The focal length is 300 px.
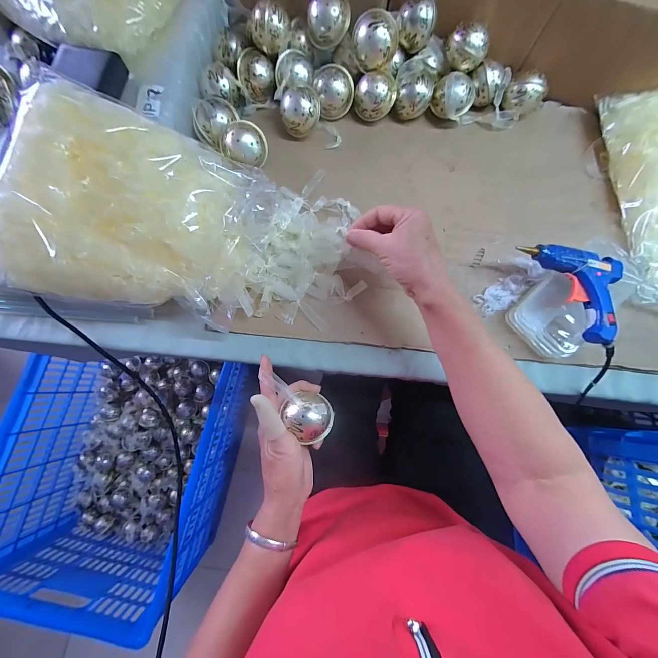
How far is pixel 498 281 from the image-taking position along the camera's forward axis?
16.13 inches

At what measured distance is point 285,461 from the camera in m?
0.30

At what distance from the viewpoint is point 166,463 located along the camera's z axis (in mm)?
973

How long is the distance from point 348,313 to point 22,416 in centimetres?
86.8

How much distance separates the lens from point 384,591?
235 millimetres

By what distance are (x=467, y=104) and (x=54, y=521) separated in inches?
57.15

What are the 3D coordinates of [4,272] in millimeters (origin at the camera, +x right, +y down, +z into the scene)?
(-307, -53, 284)

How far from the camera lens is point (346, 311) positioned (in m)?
0.40

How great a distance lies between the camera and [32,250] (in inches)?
10.92

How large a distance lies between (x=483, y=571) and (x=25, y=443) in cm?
103.3

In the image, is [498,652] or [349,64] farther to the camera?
[349,64]

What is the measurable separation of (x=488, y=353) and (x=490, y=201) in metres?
0.27

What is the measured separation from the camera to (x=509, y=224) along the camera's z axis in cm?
43.0

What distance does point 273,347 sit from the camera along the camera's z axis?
38.5cm

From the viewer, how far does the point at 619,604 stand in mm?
181

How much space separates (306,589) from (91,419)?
1052mm

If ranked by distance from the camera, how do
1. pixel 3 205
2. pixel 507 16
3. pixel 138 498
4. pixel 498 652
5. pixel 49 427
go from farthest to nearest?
pixel 138 498
pixel 49 427
pixel 507 16
pixel 3 205
pixel 498 652

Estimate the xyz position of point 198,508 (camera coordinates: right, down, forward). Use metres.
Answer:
(-0.340, 0.467, 0.786)

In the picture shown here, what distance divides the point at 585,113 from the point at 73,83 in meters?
0.68

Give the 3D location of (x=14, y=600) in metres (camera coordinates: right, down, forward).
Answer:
(-0.679, 0.587, 0.651)

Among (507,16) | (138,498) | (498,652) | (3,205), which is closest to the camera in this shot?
(498,652)

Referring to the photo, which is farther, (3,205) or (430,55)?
(430,55)
